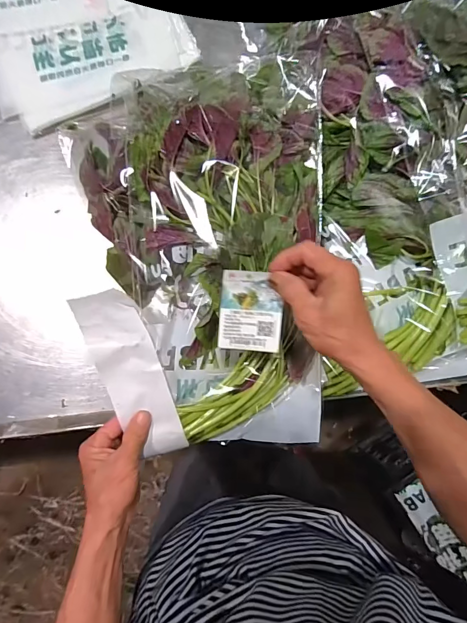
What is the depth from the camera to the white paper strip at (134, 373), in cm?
40.9
